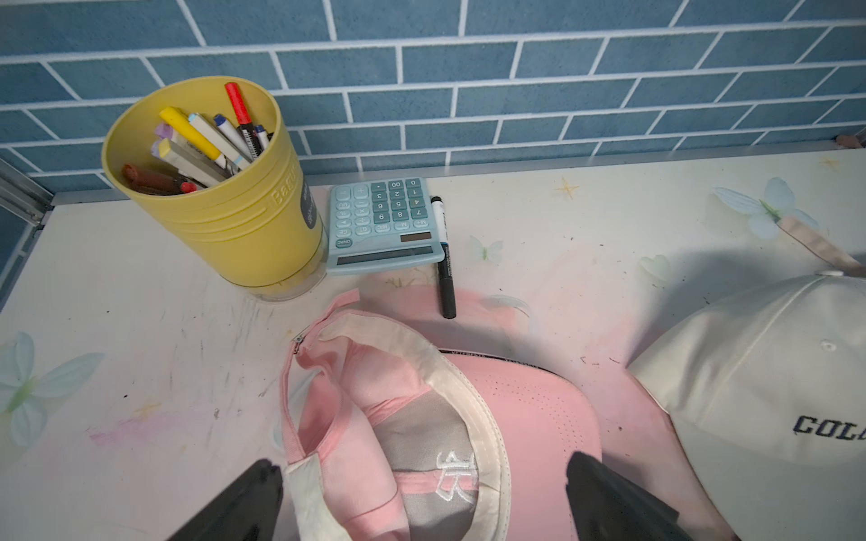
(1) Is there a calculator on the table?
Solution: Yes, there is.
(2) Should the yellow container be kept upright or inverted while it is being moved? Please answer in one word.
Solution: Upright
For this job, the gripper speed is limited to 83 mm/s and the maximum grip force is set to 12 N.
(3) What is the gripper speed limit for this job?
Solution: 83 mm/s
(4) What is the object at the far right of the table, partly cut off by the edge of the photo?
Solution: It is a pale baseball cap with dark lettering on its front.
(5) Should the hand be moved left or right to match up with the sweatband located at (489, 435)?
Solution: right
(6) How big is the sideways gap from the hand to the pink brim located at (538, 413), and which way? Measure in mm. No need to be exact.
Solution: right 88 mm
